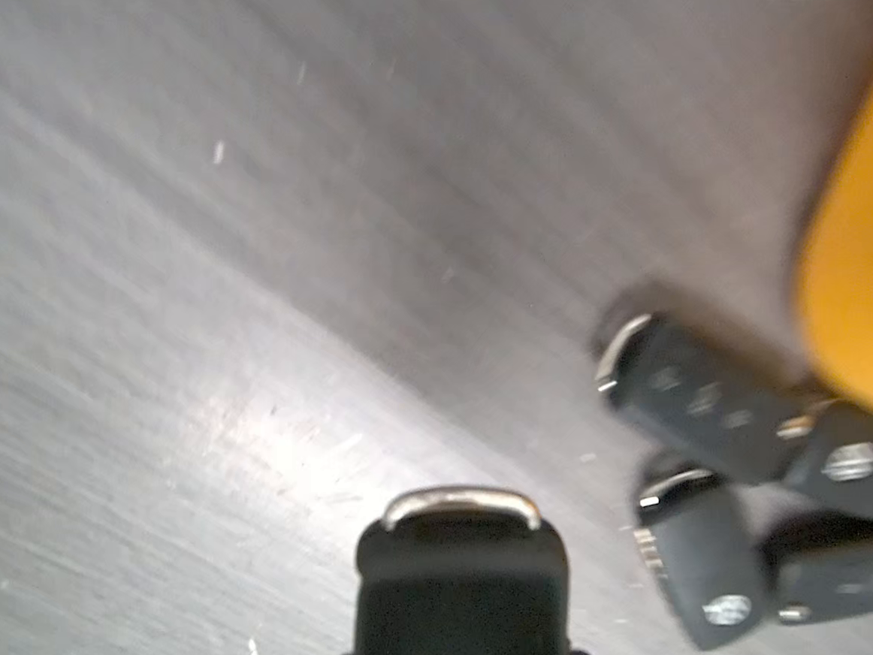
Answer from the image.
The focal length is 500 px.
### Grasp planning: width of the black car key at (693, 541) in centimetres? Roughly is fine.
3 cm

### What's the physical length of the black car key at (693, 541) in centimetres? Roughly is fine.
6 cm

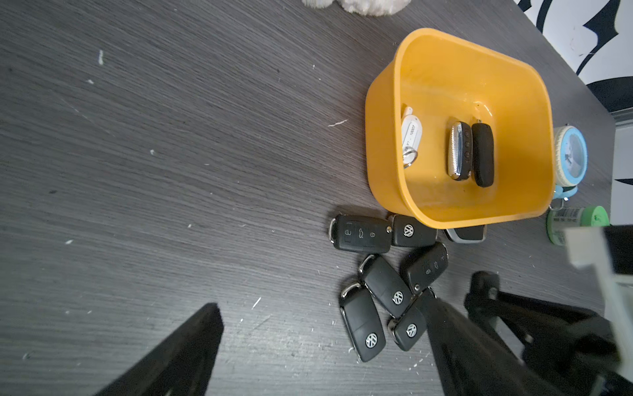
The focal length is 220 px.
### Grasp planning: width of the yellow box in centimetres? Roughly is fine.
17 cm

